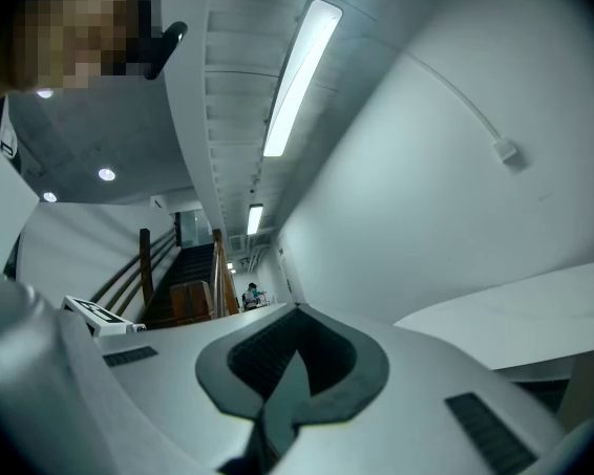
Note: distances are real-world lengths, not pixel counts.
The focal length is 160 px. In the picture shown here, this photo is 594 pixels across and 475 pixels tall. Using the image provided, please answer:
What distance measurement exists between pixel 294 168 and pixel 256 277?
17.533ft

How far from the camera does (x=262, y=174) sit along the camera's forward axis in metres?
2.070

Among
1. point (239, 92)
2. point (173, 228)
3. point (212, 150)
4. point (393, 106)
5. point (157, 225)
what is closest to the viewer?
point (393, 106)

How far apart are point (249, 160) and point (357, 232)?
1461mm

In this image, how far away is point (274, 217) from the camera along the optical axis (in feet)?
11.768

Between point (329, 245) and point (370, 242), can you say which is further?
point (329, 245)

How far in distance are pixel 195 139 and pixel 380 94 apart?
1.404 m

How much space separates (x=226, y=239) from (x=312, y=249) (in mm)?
2397

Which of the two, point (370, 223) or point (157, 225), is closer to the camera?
point (370, 223)

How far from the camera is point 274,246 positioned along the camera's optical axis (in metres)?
4.169

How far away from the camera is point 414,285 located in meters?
0.910

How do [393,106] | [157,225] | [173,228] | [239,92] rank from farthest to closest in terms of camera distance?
[173,228], [157,225], [239,92], [393,106]

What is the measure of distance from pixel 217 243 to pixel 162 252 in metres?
2.007

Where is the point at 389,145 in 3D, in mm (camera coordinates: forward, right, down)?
(845, 605, -601)

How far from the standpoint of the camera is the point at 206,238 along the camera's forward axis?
22.265ft

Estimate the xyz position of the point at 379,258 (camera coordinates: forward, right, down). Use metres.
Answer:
(1.170, 0.654, 0.173)

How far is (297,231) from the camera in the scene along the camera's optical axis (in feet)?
8.428

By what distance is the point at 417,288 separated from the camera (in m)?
0.889

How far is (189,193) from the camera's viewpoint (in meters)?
5.408

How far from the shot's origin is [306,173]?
190.6 centimetres

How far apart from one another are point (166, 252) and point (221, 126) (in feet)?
12.002

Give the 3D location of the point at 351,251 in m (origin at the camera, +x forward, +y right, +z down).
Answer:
(1.481, 0.522, 0.135)

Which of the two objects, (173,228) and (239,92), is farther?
(173,228)
